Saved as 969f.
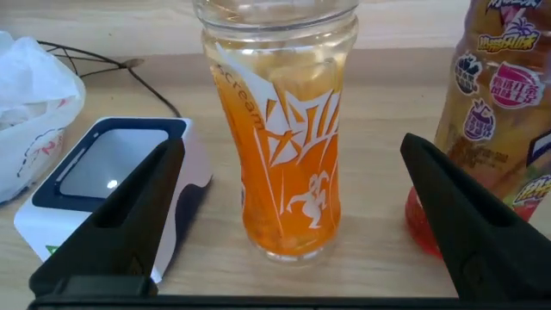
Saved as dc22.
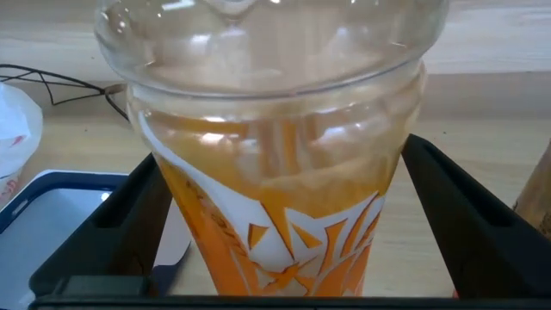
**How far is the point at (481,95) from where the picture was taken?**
34.5 cm.

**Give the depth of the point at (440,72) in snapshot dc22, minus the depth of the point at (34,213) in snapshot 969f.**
22.1 cm.

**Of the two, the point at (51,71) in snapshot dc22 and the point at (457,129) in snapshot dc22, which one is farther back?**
The point at (51,71) in snapshot dc22.

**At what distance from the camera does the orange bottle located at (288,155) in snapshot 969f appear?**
13.7 cm.

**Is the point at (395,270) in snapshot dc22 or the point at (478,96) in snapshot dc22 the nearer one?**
The point at (395,270) in snapshot dc22.

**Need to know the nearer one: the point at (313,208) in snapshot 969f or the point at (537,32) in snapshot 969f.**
The point at (537,32) in snapshot 969f.

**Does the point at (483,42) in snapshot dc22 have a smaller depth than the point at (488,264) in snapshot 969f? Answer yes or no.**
No.

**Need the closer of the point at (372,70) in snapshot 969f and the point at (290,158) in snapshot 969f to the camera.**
The point at (290,158) in snapshot 969f.

